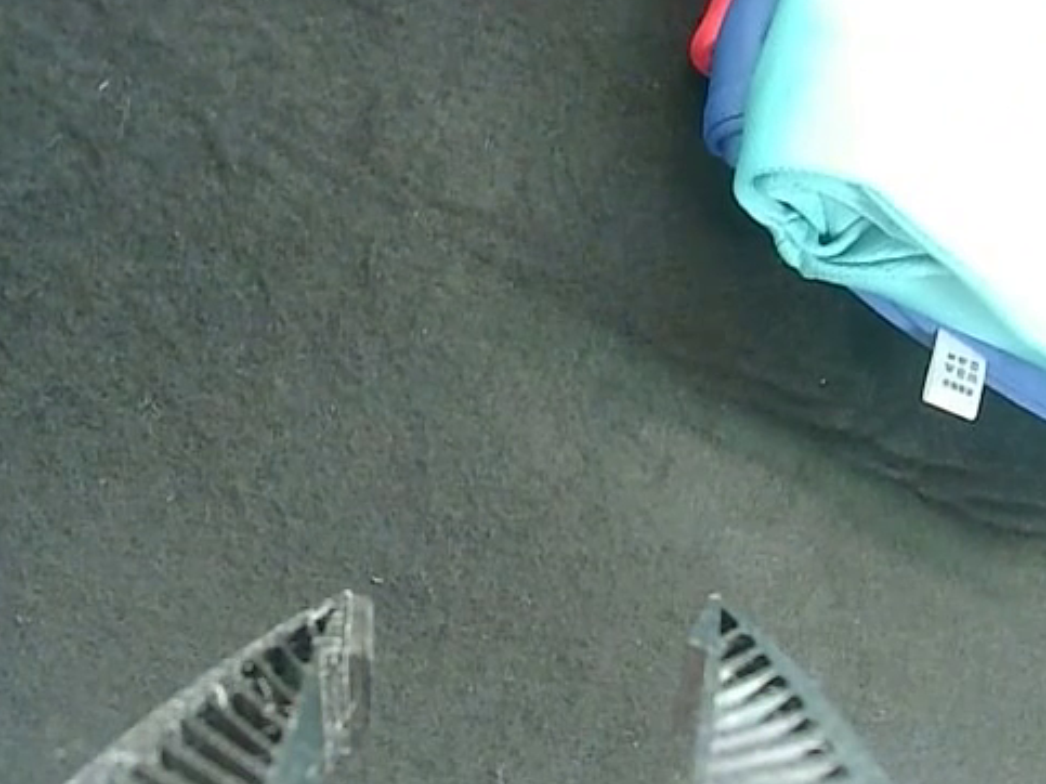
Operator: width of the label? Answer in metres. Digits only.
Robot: 0.014
